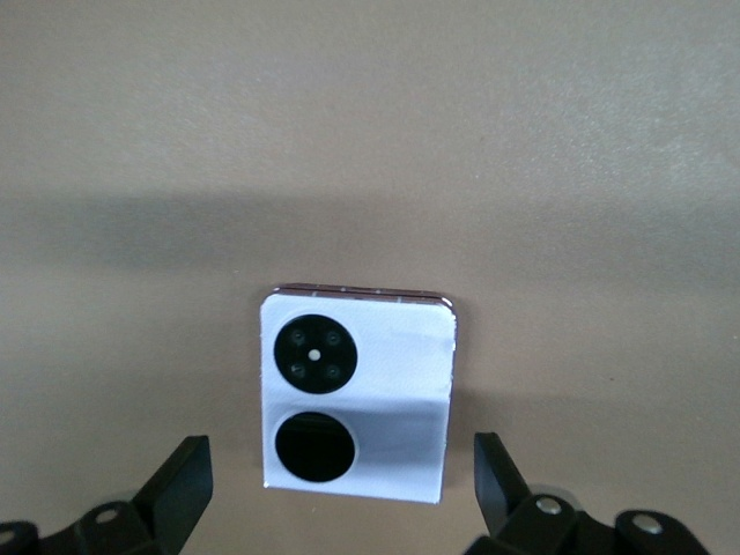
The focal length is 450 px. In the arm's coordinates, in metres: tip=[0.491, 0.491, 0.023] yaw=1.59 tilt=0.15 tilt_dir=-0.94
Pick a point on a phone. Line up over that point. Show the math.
Phone: at (354, 400)
Spot straight below the gripper: (345, 436)
Gap right in the picture ~ 0.003 m
Gap up in the picture ~ 0.014 m
Picture right, in the arm's axes = (cos(yaw), sin(yaw)) = (cos(1.59), sin(1.59)) = (-0.019, 1.000)
Picture up, in the arm's axes = (-sin(yaw), cos(yaw)) = (-1.000, -0.019)
Move = gap right * picture right + gap up * picture up = 0.003 * (-0.019, 1.000) + 0.014 * (-1.000, -0.019) = (-0.014, 0.003) m
New position = tip + move = (0.491, 0.491) + (-0.014, 0.003) = (0.477, 0.494) m
Distance to move = sqrt((-0.014)**2 + 0.003**2) = 0.014 m
Lined up before moving (within 0.02 m)? 0.014 < 0.02, so yes
